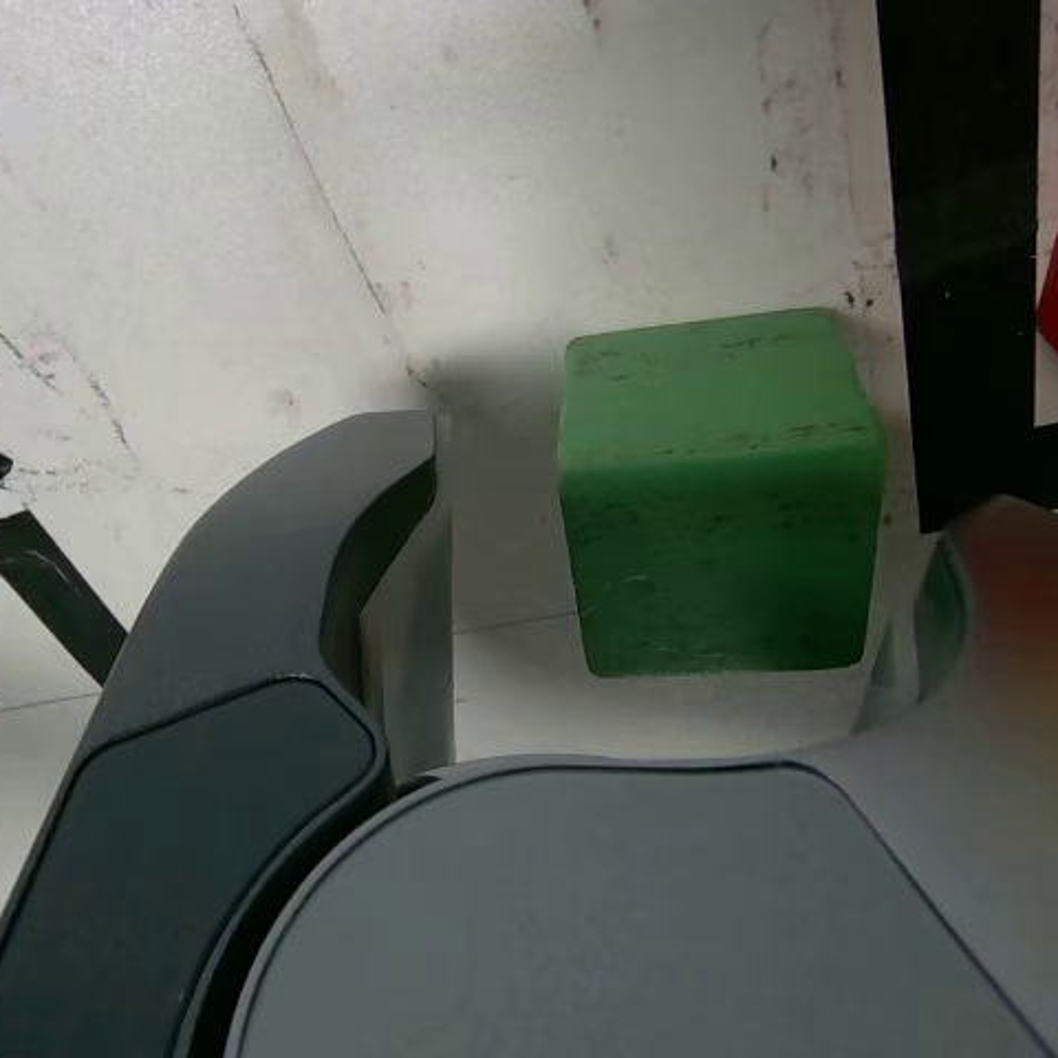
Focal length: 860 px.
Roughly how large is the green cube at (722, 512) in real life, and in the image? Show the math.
Physical span ~ 5.4 cm
Endpoints: (716, 320), (728, 668)
Apparent span = sqrt((728 - 716)**2 + (668 - 320)**2) = 348 px
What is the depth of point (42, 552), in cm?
19.3
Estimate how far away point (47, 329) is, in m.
0.156
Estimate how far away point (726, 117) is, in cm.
11.8
